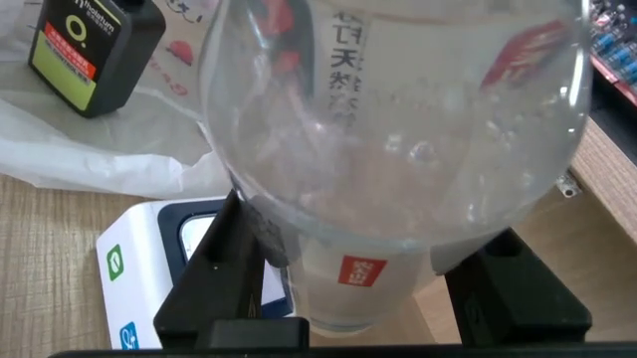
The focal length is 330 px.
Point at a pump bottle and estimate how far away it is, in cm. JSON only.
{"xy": [95, 50], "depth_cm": 21.8}
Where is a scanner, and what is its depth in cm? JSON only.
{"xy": [171, 231], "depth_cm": 18.1}
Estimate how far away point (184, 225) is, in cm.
18.8
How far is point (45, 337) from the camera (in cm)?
16.3
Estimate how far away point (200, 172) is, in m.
0.233
